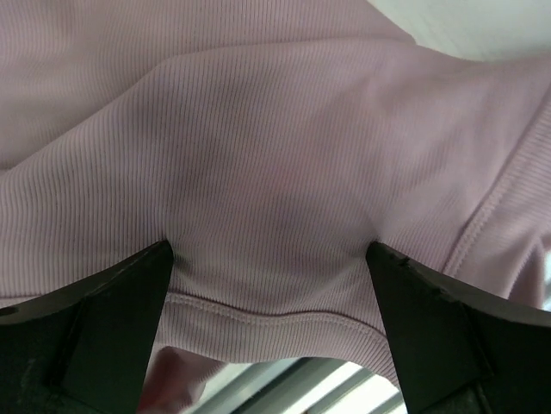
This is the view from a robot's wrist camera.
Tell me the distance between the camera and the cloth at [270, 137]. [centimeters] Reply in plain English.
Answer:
The depth is 13.3 cm.
